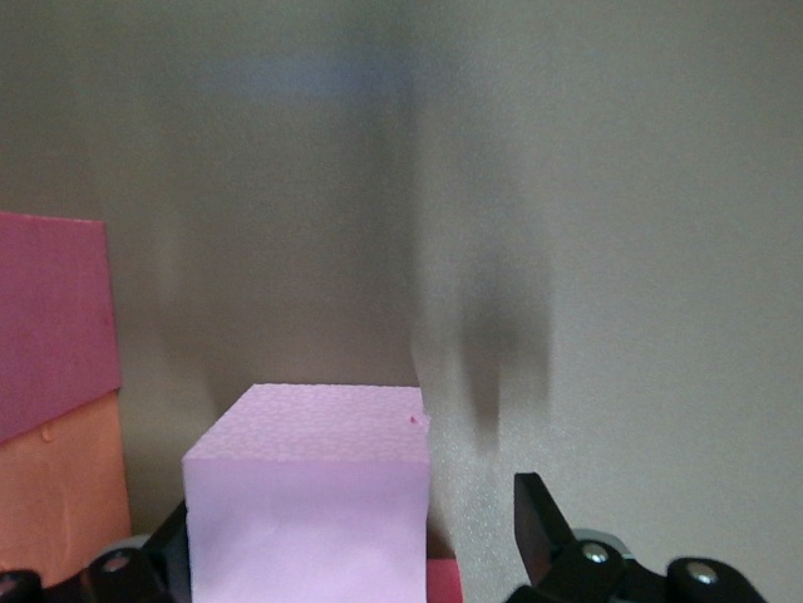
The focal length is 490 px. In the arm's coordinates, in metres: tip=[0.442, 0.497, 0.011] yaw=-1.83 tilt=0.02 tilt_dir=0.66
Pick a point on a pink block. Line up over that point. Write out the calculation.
Pink block: pixel (308, 503)
Going straight down, the gripper lands at: (372, 480)
Error right in the image: about -0.013 m
Error up in the image: about 0.016 m (measured parallel to the ground, though from here the point appears below the landing spot)
Image right, in the arm's axes = (cos(yaw), sin(yaw)) = (cos(-1.83), sin(-1.83)) = (-0.256, -0.967)
Image up, in the arm's axes = (-sin(yaw), cos(yaw)) = (0.967, -0.256)
Move = error right * image right + error up * image up = -0.013 * (-0.256, -0.967) + 0.016 * (0.967, -0.256) = (0.019, 0.008) m
Target = tip + move = (0.442, 0.497) + (0.019, 0.008) = (0.461, 0.505) m
Distance to move = sqrt(0.019^2 + 0.008^2) = 0.021 m
Lined up already (within 0.02 m)? 0.021 >= 0.02, so no
